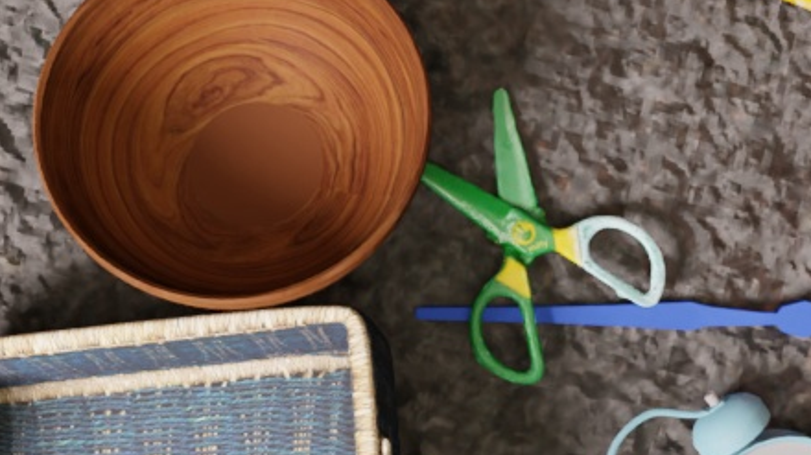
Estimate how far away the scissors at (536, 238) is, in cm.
71.6
